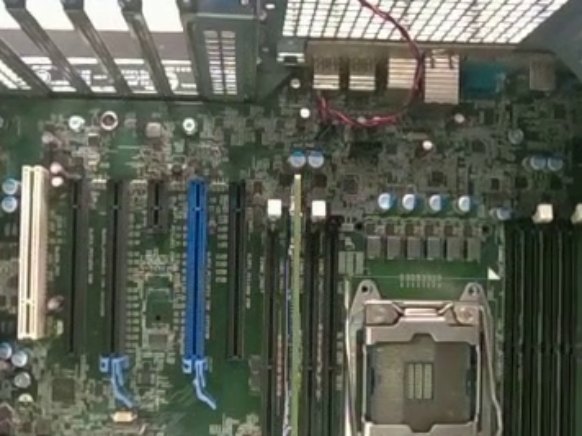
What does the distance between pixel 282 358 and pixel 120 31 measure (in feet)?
0.570

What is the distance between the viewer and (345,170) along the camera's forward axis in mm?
342

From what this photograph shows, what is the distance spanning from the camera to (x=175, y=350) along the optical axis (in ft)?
1.066

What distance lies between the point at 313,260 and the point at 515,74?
0.143 meters

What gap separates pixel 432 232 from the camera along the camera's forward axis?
34.1cm

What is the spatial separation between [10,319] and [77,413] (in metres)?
0.059

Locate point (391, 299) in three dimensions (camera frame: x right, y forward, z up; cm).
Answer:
(5.2, 33.5, -4.3)

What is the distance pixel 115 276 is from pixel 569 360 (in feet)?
0.787

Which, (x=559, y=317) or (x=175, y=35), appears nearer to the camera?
(x=175, y=35)

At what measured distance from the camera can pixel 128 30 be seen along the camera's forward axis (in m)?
0.249

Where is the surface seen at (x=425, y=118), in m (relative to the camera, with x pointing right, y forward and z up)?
(0.070, 0.347, 0.052)

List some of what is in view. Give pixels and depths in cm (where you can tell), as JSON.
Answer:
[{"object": "ram", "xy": [298, 345]}, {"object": "CPU socket", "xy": [417, 379], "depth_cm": 33.0}]

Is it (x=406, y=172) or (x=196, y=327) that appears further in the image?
(x=406, y=172)

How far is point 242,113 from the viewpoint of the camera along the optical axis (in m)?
0.341

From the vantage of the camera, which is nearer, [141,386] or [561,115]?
[141,386]

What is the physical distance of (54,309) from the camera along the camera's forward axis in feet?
1.039

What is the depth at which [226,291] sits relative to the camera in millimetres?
329

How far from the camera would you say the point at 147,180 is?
1.091 ft
